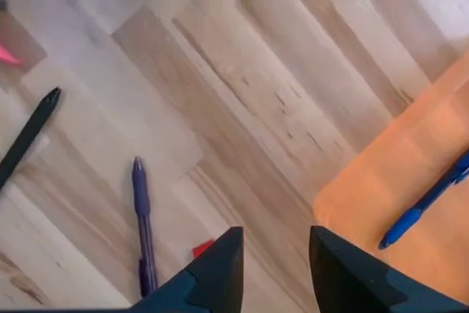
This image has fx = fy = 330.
Which side edge of the image does the purple pen at pixel column 143, row 224 fail to be nearer to than the black pen at pixel column 5, row 168, left or right?
Answer:
left
A gripper sweeps horizontally across the image from the left edge to the right edge. Which does it pass first, the purple pen at pixel column 143, row 224 or the black pen at pixel column 5, row 168?
Answer:
the black pen
In a top-to-bottom list of what's in the photo, would the black pen at pixel column 5, row 168 be placed ahead of the purple pen at pixel column 143, row 224?
Answer:
yes
